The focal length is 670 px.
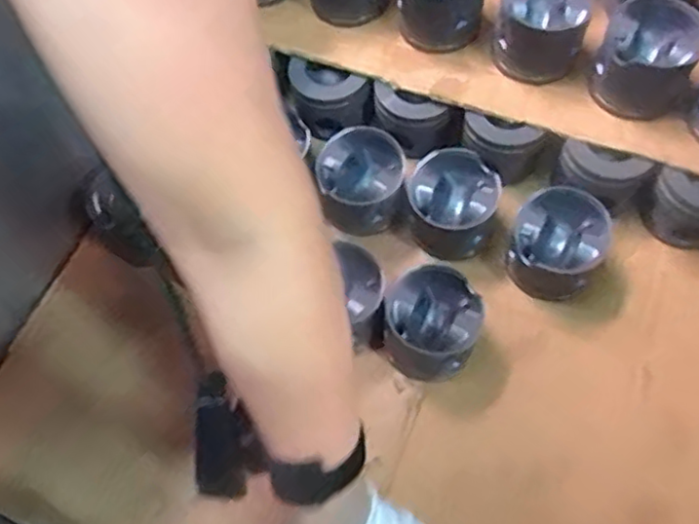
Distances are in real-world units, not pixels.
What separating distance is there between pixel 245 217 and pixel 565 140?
0.483 m

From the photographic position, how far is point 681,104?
24.75 inches

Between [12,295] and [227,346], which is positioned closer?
[227,346]

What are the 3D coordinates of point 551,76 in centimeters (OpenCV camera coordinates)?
(20.3, -18.7, 67.5)

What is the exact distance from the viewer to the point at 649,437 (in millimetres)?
581

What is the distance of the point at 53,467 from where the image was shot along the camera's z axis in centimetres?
61.5

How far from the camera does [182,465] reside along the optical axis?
2.026 feet

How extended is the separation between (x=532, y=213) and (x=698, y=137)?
17.3cm

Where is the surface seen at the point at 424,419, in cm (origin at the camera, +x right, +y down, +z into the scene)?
(7.1, 14.8, 63.1)

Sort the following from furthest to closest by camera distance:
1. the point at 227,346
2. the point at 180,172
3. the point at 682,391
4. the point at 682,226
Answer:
the point at 682,226 > the point at 682,391 > the point at 227,346 > the point at 180,172

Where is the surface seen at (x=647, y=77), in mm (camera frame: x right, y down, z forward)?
(281, -174, 632)

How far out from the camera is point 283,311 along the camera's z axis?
0.932 ft

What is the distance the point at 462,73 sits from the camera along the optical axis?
693mm

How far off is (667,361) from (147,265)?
513 mm

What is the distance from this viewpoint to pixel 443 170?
0.688 m

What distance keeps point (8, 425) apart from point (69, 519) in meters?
0.116

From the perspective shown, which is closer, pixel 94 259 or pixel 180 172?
pixel 180 172

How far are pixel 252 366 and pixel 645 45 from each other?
0.543 metres

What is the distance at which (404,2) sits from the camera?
70.0 centimetres

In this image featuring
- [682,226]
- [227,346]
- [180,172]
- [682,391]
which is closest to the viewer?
[180,172]

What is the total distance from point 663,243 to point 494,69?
0.247 metres

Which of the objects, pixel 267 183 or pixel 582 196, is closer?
pixel 267 183

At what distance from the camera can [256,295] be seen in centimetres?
28.4
